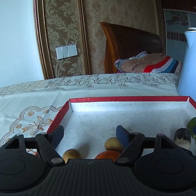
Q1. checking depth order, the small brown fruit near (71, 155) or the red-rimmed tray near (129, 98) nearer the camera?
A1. the small brown fruit

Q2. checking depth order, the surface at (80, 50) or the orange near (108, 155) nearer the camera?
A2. the orange near (108, 155)

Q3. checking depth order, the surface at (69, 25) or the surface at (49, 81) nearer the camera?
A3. the surface at (49, 81)

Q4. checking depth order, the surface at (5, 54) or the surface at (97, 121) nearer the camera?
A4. the surface at (97, 121)

